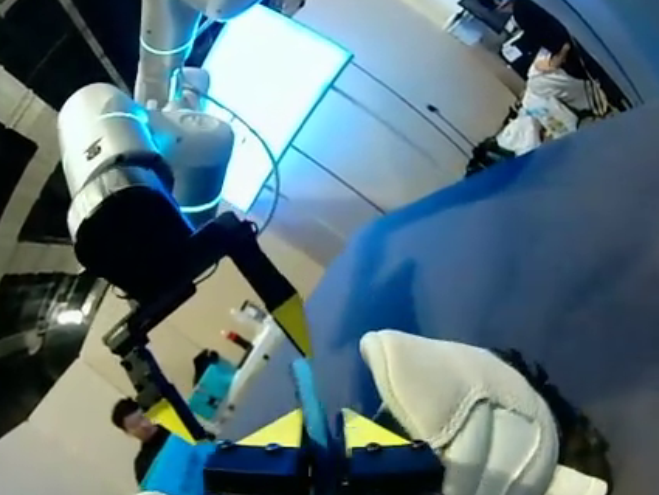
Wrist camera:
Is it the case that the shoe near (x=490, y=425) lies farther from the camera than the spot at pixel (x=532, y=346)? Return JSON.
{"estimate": false}

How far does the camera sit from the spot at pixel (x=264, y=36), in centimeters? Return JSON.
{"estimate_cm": 135.3}

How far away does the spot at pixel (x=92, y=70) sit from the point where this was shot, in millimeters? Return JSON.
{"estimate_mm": 2612}

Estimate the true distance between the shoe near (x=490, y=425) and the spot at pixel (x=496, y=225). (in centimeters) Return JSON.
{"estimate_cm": 27.4}

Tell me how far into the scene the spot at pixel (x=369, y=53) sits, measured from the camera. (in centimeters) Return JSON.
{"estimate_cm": 218.4}

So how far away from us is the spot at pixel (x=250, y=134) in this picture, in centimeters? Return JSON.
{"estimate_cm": 162.0}

